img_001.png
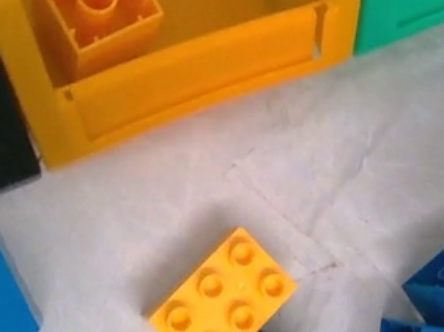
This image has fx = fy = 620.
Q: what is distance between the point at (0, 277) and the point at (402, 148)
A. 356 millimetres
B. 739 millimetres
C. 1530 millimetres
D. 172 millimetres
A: D
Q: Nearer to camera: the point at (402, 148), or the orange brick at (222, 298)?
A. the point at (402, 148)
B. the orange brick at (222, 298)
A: B
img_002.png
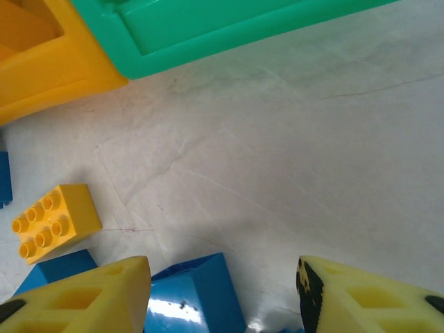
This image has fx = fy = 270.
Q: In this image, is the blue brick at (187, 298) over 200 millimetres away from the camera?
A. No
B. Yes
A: A
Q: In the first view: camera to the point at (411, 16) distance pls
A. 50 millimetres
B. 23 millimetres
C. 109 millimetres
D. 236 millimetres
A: D
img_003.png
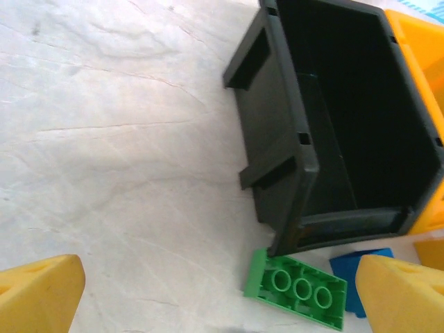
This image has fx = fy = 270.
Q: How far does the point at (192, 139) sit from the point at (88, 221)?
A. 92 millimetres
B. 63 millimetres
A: A
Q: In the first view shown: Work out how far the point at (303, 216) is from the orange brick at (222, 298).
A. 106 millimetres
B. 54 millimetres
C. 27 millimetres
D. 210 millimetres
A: B
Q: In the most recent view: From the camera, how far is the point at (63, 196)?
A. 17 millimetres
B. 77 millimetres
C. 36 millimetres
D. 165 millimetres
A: D
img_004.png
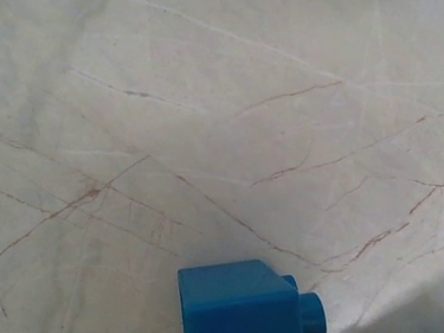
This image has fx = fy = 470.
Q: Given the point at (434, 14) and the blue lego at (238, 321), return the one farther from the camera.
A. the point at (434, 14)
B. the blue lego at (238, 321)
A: A
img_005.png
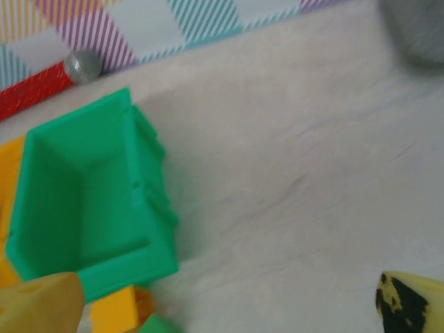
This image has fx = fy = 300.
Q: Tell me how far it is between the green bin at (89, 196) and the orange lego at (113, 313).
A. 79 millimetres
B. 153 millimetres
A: B
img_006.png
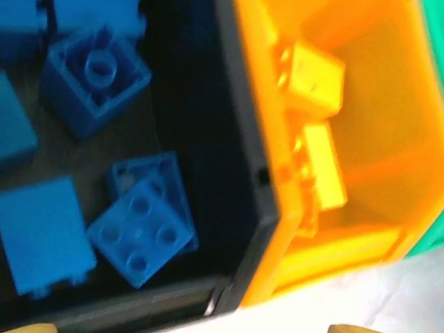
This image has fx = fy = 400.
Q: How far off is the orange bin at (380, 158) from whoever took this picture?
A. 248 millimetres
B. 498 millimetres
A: A
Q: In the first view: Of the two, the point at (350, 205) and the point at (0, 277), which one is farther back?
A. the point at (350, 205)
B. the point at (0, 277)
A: A
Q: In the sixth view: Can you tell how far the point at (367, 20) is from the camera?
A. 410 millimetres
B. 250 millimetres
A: B
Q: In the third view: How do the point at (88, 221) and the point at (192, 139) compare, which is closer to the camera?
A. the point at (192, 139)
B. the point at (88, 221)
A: B
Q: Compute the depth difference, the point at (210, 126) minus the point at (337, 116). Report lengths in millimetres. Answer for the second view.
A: 24 millimetres.
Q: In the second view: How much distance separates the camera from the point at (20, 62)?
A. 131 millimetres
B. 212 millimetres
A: A
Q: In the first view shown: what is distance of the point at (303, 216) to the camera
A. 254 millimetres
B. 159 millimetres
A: A
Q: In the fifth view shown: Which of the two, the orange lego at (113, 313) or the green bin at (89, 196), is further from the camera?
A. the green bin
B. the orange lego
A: A
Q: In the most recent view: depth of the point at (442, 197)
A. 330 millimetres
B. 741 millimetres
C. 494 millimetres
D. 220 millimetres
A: D
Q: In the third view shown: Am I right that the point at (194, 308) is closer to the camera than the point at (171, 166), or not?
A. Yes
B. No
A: A
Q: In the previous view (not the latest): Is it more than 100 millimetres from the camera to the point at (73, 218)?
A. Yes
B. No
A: A
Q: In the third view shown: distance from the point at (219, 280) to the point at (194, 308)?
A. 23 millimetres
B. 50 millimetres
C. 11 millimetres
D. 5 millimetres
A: A
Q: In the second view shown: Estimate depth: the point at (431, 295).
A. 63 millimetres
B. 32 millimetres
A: A
